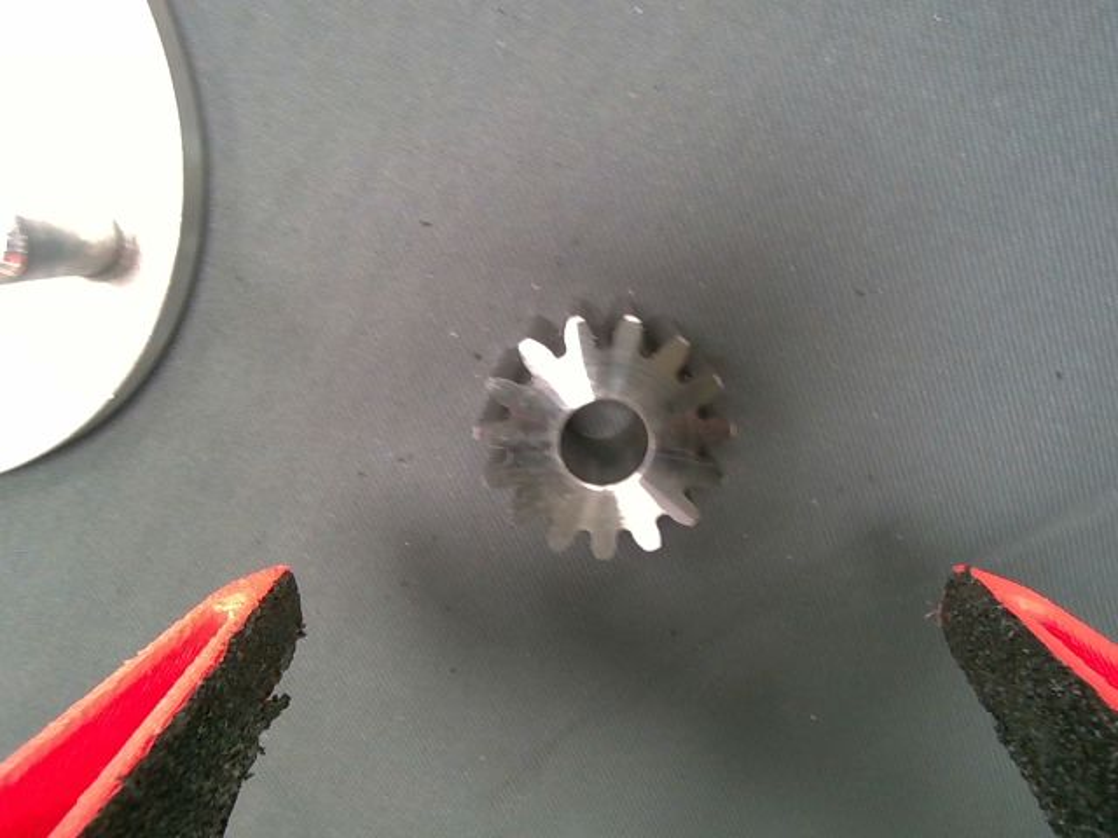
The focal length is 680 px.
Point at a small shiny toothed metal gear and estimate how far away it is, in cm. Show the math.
Position in the image: (600, 440)
Opposite edges: (536, 517), (686, 341)
Size in pixels = sqrt((686 - 536)^2 + (517 - 341)^2) = 231 px
Actual size ≈ 3.8 cm
Depth = focal length * actual size / size in pixels = 680 * 3.8 / 231 = 11.2 cm
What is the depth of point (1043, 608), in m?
0.083
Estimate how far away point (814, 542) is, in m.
0.138
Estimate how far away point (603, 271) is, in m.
0.122
